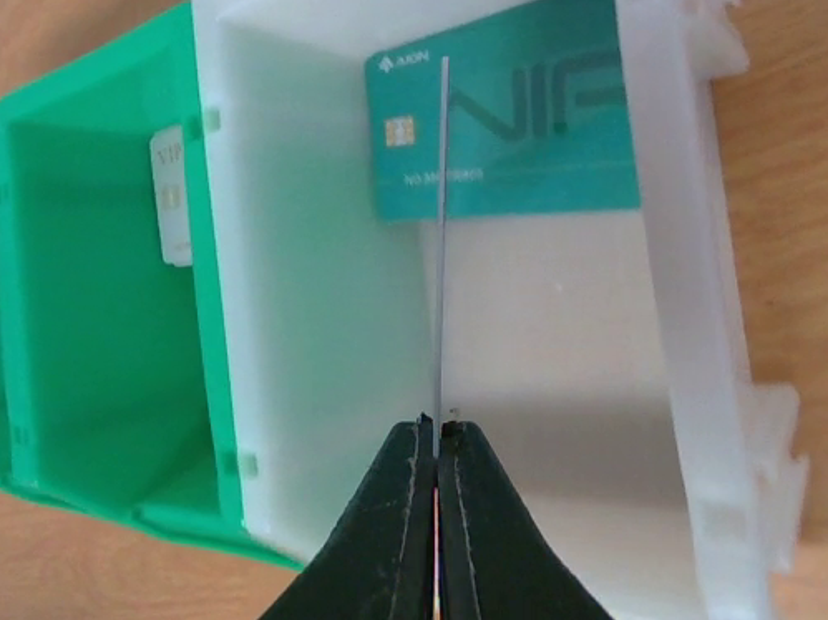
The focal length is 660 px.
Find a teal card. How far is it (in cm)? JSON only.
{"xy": [538, 108], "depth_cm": 17.6}
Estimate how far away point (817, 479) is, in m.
0.163
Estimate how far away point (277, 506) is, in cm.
16.3
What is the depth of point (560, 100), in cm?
17.2
